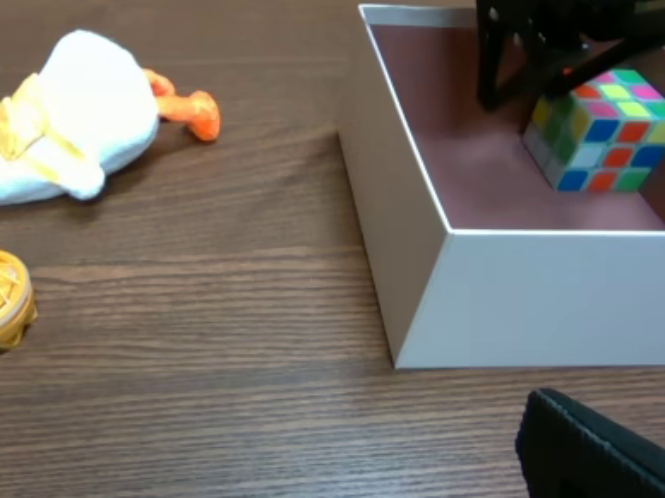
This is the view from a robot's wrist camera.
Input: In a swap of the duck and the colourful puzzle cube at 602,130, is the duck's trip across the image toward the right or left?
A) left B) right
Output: B
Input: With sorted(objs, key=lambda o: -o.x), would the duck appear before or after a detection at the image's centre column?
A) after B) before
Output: A
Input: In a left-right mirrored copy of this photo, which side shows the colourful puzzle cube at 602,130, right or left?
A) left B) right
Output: A
